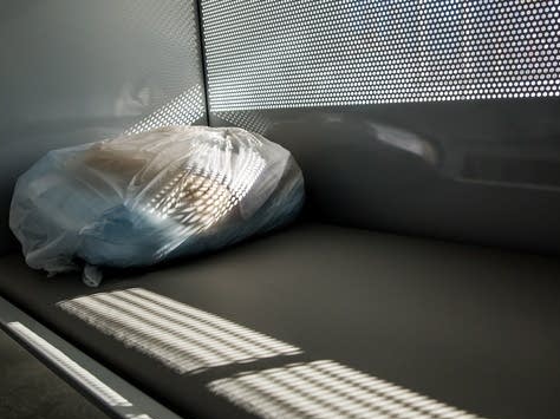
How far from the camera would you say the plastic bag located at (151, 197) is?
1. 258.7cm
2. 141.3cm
2

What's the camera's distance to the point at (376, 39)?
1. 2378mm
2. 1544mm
2

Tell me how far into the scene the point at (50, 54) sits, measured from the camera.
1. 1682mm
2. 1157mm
1

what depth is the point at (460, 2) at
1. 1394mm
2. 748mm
1

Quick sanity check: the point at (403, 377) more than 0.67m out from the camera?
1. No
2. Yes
2

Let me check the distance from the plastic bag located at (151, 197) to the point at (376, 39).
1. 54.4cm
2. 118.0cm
1

